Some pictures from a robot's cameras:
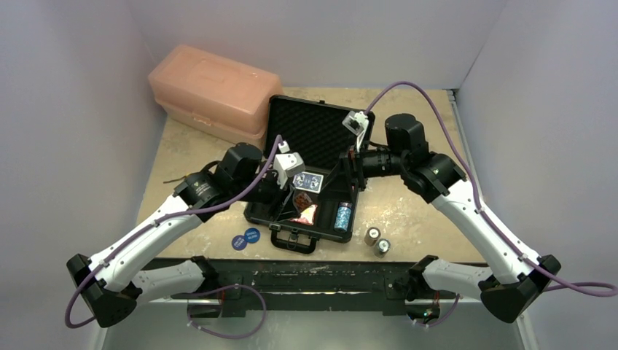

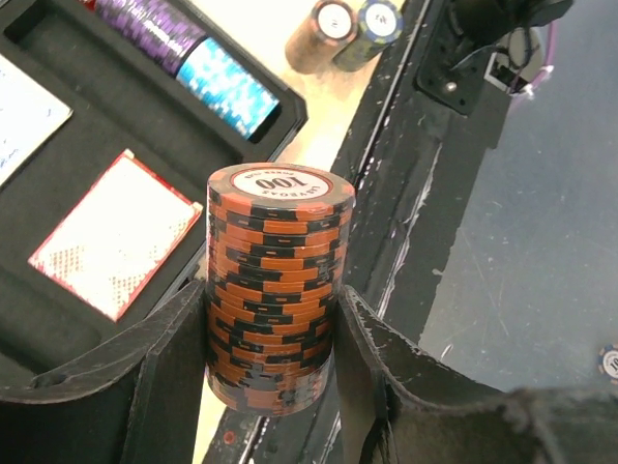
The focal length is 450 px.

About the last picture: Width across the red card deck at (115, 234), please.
9.1 cm wide.
